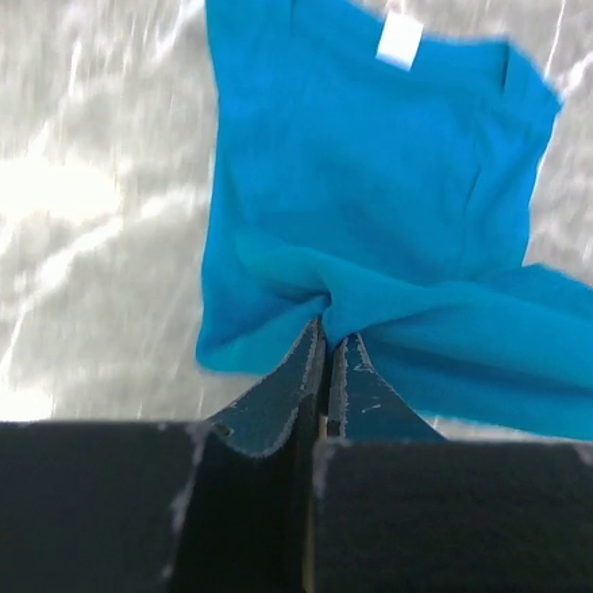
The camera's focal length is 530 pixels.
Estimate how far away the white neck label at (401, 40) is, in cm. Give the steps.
True size ≈ 2.6 cm
Endpoints: (382, 35), (418, 45)
Size in pixels = √((418 - 382)² + (45 - 35)²) = 37 px
Distance = focal length · true size / size in pixels = 530 · 2.6 / 37 = 37.2 cm
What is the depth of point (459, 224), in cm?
35.8
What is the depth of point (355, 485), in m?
0.032
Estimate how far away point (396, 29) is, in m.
0.343
